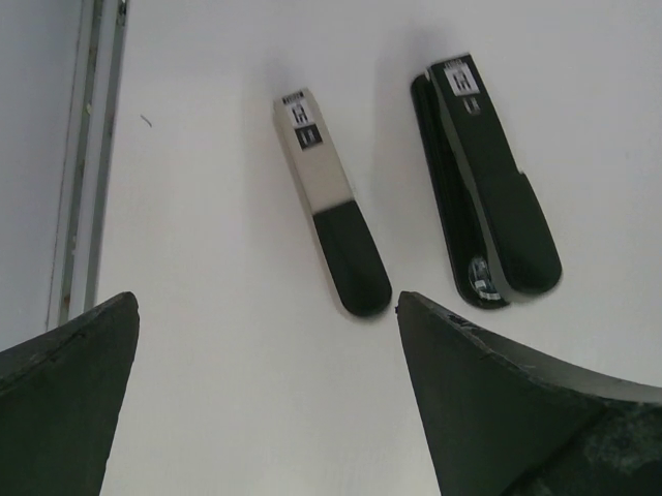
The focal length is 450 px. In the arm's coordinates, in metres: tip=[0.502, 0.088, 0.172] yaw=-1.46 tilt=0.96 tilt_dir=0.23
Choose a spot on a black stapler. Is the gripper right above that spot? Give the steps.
Black stapler: pixel (506, 264)
Spot straight below the gripper: (307, 291)
Gap right in the image ≈ 0.106 m
Gap up in the image ≈ 0.016 m
Image right, in the arm's axes = (cos(yaw), sin(yaw)) = (cos(-1.46), sin(-1.46)) = (0.111, -0.994)
Image up, in the arm's axes = (-sin(yaw), cos(yaw)) = (0.994, 0.111)
Move = gap right × image right + gap up × image up = 0.106 × (0.111, -0.994) + 0.016 × (0.994, 0.111) = (0.028, -0.104) m
New position = tip + move = (0.502, 0.088) + (0.028, -0.104) = (0.530, -0.016) m
Distance to move = √(0.028² + (-0.104)²) = 0.108 m
Lined up (within 0.02 m)? 0.108 ≥ 0.02, so no
